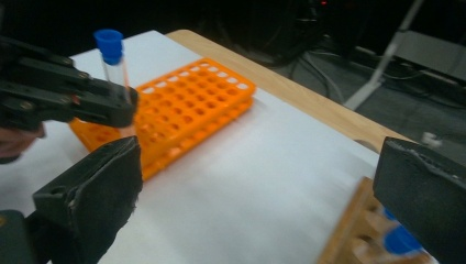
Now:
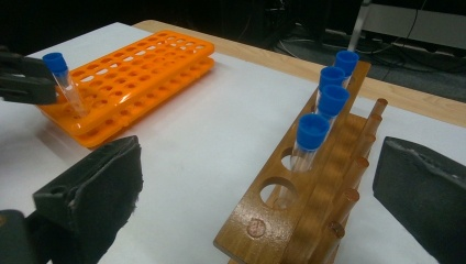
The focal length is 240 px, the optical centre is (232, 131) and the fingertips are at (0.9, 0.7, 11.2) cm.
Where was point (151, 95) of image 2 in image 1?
[191, 136]
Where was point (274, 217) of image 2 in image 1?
out of view
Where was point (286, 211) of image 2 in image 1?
out of view
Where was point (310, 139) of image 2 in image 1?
out of view
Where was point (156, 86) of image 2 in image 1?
[197, 129]
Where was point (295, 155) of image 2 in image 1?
out of view
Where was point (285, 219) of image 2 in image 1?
out of view
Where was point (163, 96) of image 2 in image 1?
[200, 137]
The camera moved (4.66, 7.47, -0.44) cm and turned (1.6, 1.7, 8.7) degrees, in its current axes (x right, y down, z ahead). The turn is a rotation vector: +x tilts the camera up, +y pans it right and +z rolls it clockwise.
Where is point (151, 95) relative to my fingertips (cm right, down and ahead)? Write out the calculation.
Same point in image 1: (191, 136)
Lens distortion: small
Without the rotation = (191, 136) rotated by (-1.6, -1.7, -8.7) degrees = (185, 149)
Parallax in y = 149 - 95 = 54 px
Pixels from centre = 149 - 131 = 18 px
Depth = (focal length × move down - pixels from centre × move ahead) / parallax = (240 × 7.47 - 18 × (-0.44)) / 54 = (1792.8 - (-7.92)) / 54 = 1800.72 / 54 = 33.3 cm
Right of the camera ≈ -11.4 cm
Down from the camera ≈ -5.1 cm
From the fingertips = (right, down, depth) - fingertips = (-11.4, -5.1, 33.3) - (0.9, 0.7, 11.2) = (-12.3, -5.8, 22.1) cm
If I closed now, would that point be between the fingertips? no
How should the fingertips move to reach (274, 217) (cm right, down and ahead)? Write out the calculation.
Same point in image 1: out of view, so can't triangulate
Depth ≈ 13.3 cm
Right of the camera = (x - centre x) × depth / focal length = (274 - 232) × 13.3 / 240 = 2.3 cm
Down from the camera = (y - centre y) × depth / focal length = (217 - 131) × 13.3 / 240 = 4.8 cm
From the fingertips = (right, down, depth) - fingertips = (2.3, 4.8, 13.3) - (0.9, 0.7, 11.2) = (1.4, 4.1, 2.1) cm
If I closed now, would that point be between the fingertips? no
